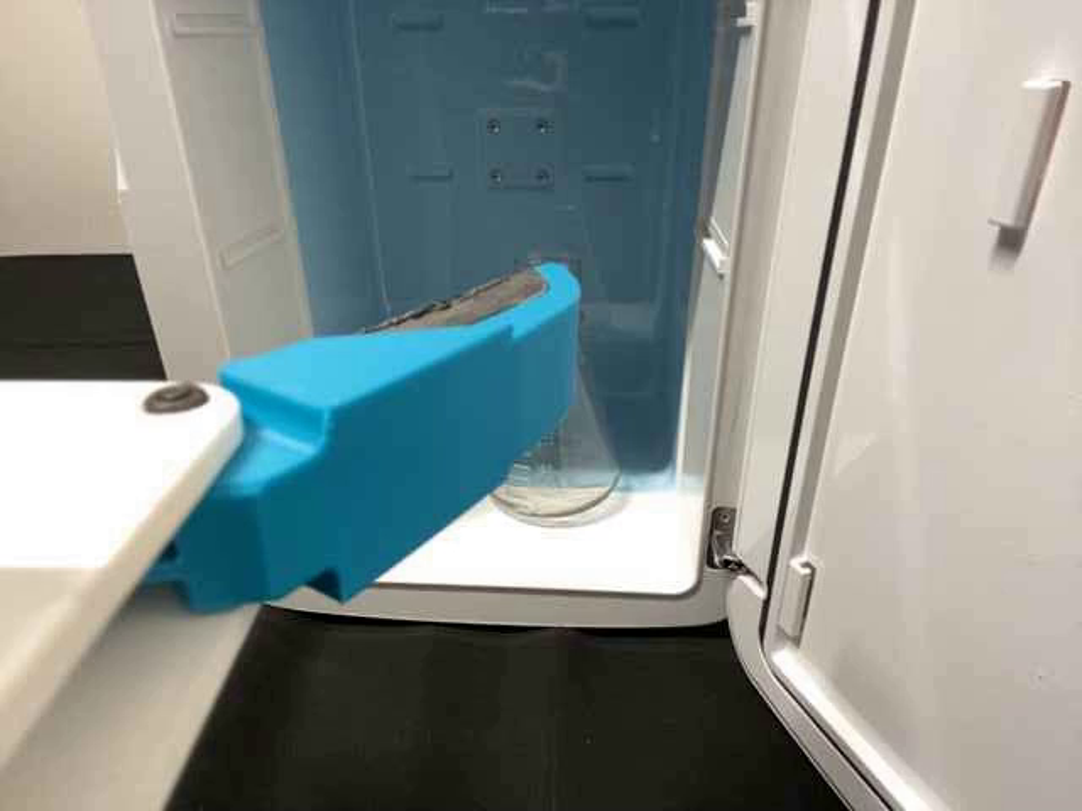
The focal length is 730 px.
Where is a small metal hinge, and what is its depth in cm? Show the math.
Location: (722, 558)
Endpoints: (728, 507), (728, 570)
Size in the image = 570 - 507 = 63 px
Real size ≈ 3.0 cm
Distance from the camera = focal length * real size / size in the image = 730 * 3.0 / 63 = 34.8 cm
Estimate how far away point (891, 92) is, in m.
0.229
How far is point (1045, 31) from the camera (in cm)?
18.0
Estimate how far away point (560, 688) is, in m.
0.353
